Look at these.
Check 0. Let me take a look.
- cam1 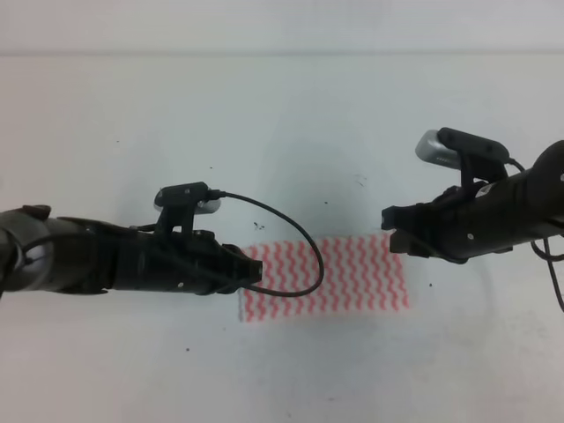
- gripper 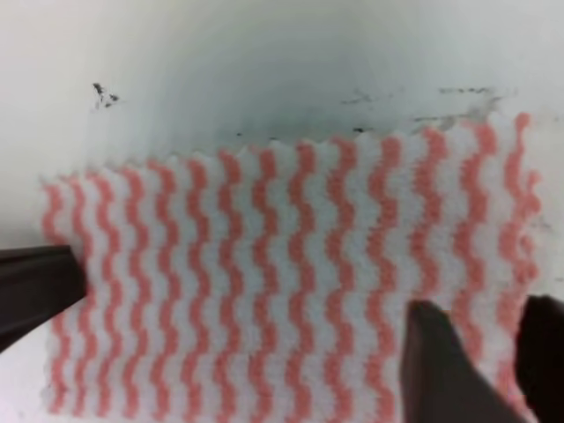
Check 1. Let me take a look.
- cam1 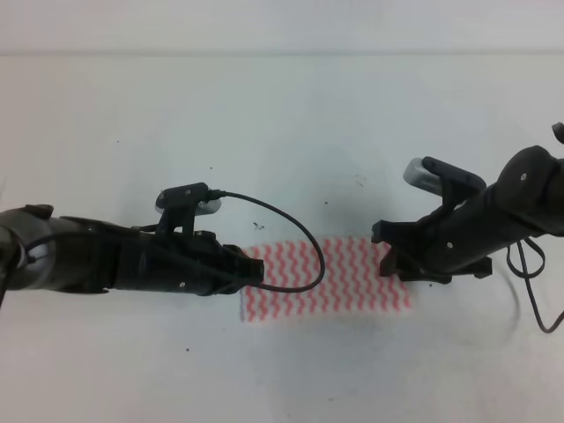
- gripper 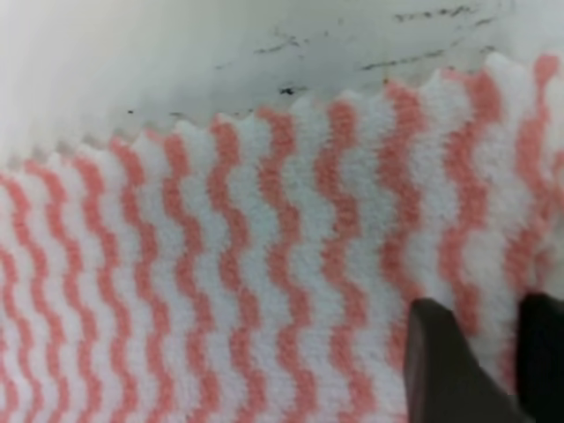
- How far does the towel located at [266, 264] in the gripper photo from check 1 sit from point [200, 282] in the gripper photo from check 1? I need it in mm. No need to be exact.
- approx. 22 mm
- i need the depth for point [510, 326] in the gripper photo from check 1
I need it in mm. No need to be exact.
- approx. 127 mm
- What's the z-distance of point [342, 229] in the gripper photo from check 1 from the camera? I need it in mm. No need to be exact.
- approx. 141 mm
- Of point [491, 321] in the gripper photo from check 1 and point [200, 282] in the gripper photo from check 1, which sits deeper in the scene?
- point [200, 282] in the gripper photo from check 1
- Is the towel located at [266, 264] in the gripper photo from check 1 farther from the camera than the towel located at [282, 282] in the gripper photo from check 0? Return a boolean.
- false
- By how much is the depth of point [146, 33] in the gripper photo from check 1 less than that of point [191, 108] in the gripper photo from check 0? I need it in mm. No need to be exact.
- 79 mm
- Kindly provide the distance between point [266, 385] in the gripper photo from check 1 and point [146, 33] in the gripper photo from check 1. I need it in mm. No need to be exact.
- approx. 101 mm
